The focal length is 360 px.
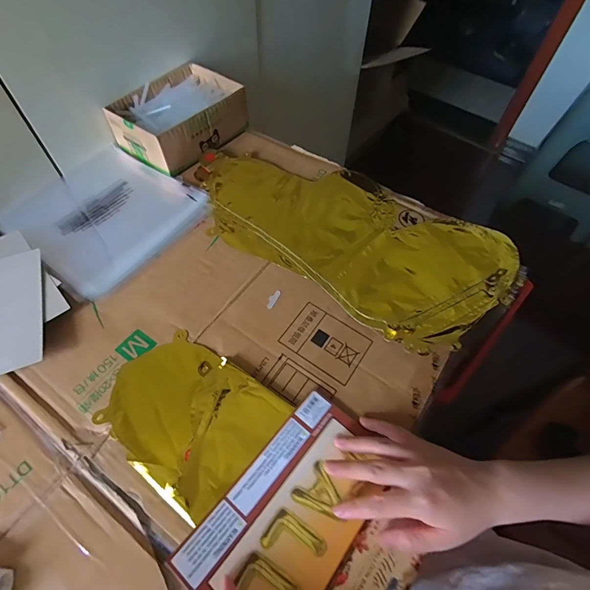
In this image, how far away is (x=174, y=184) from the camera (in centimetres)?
54.3

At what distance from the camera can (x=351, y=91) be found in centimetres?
123.7

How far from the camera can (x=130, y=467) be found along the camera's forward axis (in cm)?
34.0

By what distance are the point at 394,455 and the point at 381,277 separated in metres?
0.229

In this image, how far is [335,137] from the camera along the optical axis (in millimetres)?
1383

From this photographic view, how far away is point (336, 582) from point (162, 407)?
8.67 inches

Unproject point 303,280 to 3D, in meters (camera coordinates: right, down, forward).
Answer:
(0.011, -0.018, 0.461)

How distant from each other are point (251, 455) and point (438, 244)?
0.362 meters

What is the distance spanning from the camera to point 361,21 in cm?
107.4

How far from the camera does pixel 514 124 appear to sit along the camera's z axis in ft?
6.467

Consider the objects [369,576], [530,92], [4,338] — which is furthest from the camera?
[530,92]

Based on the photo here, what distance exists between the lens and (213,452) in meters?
0.347

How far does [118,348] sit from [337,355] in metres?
0.246

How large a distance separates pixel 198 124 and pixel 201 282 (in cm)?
26.3

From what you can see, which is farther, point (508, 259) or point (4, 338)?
point (508, 259)

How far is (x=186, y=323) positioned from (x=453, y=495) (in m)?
0.316

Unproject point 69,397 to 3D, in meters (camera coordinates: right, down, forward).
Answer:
(-0.234, 0.107, 0.374)

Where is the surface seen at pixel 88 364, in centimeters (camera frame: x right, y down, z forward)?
(-22.5, 7.6, 39.3)

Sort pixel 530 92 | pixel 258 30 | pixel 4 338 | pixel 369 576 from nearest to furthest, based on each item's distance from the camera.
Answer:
pixel 369 576 → pixel 4 338 → pixel 258 30 → pixel 530 92

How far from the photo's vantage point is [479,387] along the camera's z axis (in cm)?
142.5

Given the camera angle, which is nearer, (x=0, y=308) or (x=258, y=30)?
(x=0, y=308)

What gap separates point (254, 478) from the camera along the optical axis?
0.331 meters
